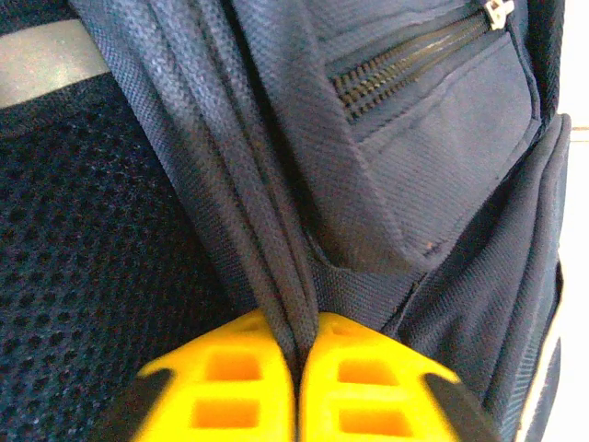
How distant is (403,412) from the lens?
0.191 ft

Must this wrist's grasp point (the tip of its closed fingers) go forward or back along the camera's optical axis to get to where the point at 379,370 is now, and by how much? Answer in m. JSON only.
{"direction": "back", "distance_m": 0.025}

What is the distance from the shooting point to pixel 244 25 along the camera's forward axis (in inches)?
2.55

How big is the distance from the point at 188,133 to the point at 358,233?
4.1 centimetres

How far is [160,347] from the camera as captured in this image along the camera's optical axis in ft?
0.36

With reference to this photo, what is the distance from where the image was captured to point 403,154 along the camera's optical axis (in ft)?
0.33

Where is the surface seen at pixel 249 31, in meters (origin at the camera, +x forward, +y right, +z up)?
(0.065, -0.008, 0.034)

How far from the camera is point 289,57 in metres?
0.07

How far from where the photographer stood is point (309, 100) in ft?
0.23

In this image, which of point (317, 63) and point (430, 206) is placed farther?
point (430, 206)

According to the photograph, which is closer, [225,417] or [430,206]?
[225,417]

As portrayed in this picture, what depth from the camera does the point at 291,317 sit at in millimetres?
76

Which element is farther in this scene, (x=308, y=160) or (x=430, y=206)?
(x=430, y=206)

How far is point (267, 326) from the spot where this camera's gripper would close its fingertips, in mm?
16

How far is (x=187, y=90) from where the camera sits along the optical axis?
0.07 m

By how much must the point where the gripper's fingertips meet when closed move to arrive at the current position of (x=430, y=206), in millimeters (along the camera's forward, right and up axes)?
(5, 37, 33)

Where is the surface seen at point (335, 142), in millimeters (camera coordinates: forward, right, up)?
(72, 8, 15)

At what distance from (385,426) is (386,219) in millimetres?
39

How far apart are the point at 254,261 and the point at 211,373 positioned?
0.076 feet

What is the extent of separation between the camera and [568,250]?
533 millimetres

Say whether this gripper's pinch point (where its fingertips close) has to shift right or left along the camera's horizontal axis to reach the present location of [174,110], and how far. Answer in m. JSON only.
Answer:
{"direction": "left", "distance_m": 0.023}

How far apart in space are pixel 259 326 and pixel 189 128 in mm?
45

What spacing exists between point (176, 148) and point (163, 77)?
1.6 centimetres

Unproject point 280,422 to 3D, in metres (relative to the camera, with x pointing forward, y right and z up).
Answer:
(0.054, -0.002, -0.031)

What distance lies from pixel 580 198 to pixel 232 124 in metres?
0.66
